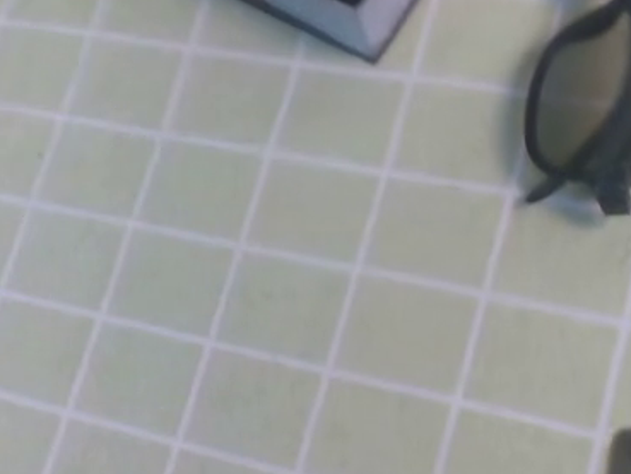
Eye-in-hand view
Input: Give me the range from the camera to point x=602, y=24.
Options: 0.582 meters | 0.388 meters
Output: 0.388 meters
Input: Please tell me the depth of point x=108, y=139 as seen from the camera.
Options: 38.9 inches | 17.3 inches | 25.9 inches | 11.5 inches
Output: 17.3 inches
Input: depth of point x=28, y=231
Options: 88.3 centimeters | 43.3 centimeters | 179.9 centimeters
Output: 43.3 centimeters
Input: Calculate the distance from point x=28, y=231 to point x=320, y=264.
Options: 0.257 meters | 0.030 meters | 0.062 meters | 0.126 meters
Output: 0.126 meters
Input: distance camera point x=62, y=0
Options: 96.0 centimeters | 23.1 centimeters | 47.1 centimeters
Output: 47.1 centimeters
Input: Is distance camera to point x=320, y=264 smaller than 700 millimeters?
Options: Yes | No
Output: Yes
